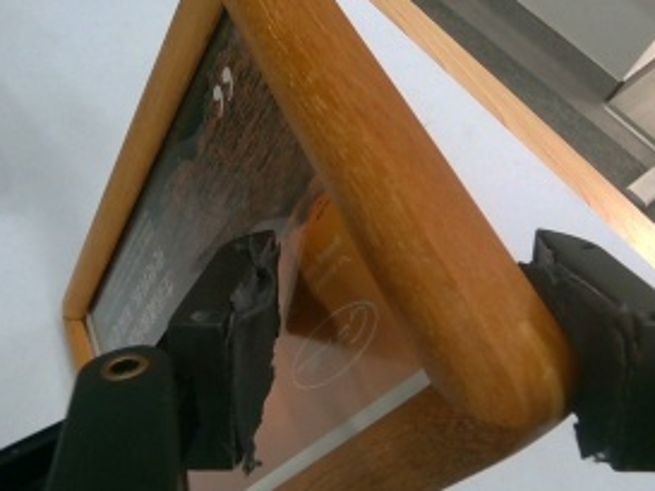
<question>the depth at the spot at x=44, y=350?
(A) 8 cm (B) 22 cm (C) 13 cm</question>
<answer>B</answer>
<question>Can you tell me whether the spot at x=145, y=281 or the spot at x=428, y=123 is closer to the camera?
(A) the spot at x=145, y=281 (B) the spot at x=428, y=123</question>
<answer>A</answer>
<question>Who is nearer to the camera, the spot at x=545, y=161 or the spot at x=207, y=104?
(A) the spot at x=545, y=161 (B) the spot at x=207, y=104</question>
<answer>B</answer>
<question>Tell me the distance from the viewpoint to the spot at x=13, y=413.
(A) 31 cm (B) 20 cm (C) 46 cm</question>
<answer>B</answer>
